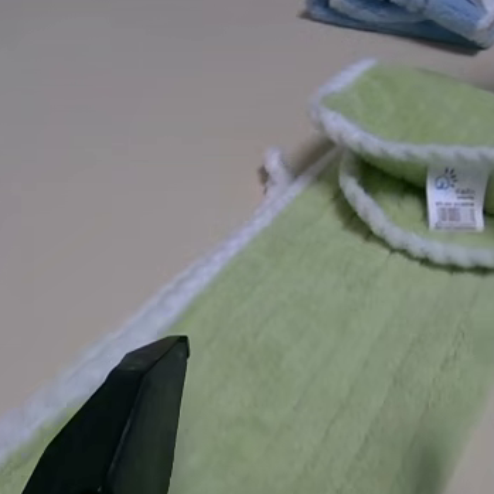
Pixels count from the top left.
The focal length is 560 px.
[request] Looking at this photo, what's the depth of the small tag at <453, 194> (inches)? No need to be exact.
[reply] about 9 inches
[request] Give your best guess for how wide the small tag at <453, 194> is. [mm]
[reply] about 25 millimeters
